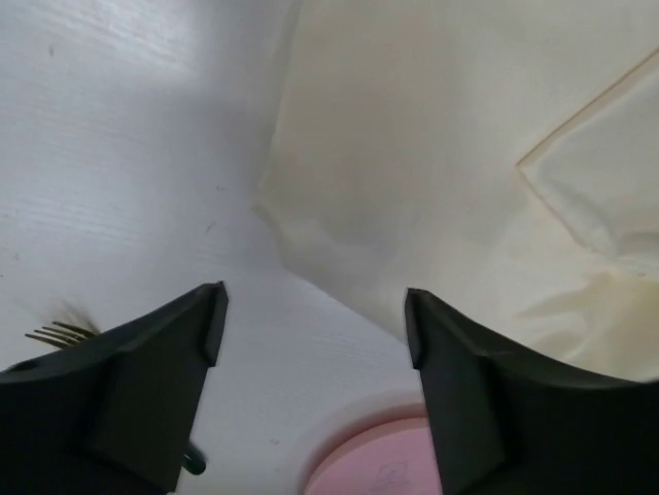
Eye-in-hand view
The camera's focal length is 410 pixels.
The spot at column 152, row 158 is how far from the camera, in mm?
Around 222 millimetres.
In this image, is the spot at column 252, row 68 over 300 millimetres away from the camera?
No.
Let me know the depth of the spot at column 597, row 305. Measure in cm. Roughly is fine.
Around 36 centimetres.
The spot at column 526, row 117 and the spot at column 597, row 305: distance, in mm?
Around 202 millimetres.
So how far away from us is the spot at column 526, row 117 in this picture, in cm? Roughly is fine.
Around 26 centimetres.
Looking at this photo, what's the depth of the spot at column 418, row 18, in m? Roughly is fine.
Around 0.22 metres.
